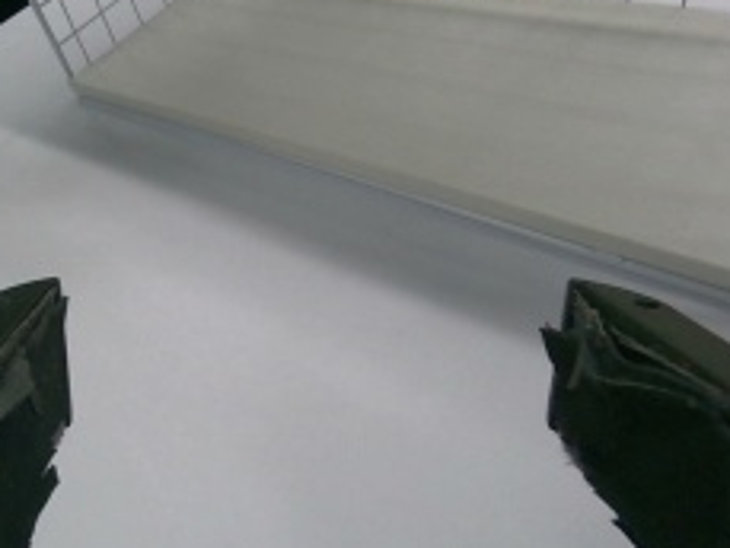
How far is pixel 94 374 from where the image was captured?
274 mm

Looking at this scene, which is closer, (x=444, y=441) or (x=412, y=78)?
(x=444, y=441)

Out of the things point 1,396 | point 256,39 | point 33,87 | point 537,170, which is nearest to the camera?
point 1,396

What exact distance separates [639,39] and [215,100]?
208 millimetres

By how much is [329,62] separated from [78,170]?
0.153 meters

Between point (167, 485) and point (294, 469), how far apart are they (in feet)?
0.152

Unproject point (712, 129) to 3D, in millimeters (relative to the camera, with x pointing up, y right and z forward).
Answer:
(56, 133, 295)

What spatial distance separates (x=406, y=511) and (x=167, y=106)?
26.1cm

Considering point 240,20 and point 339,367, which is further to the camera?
point 240,20

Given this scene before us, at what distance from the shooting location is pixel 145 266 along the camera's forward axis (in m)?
0.313

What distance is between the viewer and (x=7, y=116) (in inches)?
16.84

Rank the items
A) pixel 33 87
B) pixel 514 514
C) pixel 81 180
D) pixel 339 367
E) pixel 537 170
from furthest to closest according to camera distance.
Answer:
pixel 33 87
pixel 81 180
pixel 537 170
pixel 339 367
pixel 514 514

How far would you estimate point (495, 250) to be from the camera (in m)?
0.288

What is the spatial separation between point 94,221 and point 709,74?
288 mm

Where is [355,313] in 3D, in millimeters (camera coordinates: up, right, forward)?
(-16, -5, 277)

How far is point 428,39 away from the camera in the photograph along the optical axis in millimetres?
374

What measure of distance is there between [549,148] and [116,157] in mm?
228

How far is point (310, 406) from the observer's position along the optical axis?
252 millimetres

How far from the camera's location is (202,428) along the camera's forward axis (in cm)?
25.0

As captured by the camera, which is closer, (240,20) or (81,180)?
(81,180)

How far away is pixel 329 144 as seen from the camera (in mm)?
328

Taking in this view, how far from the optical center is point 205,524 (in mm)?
226

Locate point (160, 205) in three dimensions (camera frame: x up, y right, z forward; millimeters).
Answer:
(35, -103, 341)
